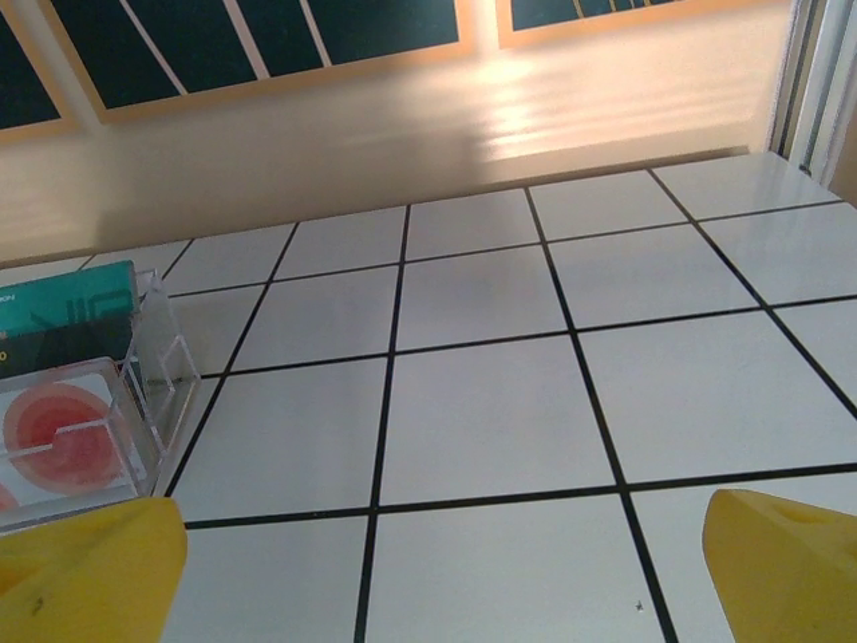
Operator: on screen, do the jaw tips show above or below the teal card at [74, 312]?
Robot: Below.
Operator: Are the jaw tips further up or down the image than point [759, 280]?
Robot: Down.
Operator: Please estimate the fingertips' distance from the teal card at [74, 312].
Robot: Approx. 26.9cm.
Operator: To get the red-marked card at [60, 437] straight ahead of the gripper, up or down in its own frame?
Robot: Down.
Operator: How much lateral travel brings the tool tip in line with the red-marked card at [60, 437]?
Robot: Left by 16.1cm.
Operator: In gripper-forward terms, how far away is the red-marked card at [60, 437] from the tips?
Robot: Approx. 11.2cm.
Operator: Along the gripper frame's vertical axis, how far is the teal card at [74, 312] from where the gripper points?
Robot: Down by 4.5cm.
